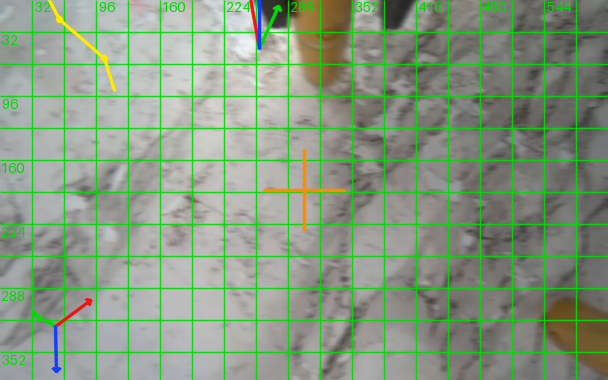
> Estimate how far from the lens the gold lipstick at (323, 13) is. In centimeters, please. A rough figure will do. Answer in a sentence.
The gold lipstick at (323, 13) is at a depth of 9 cm.
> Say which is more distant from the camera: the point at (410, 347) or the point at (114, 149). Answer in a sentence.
Of the pair the point at (410, 347) and the point at (114, 149), the one farther out is the point at (114, 149).
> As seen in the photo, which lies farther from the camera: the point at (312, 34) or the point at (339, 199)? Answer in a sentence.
Of the two, the point at (312, 34) and the point at (339, 199), the farther is the point at (339, 199).
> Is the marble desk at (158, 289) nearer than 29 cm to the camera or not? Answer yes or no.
yes
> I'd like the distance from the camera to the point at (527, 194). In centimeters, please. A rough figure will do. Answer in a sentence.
The camera is separated from the point at (527, 194) by 12 cm.
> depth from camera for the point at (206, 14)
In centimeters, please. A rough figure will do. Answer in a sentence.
The distance between the lens and the point at (206, 14) is 14 cm.
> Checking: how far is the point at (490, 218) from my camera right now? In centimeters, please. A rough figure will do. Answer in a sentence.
The point at (490, 218) lies at roughly 12 cm from the camera.
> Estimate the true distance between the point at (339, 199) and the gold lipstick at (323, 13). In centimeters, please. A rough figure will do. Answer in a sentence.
distance from the point at (339, 199) to the gold lipstick at (323, 13) is roughly 6 cm
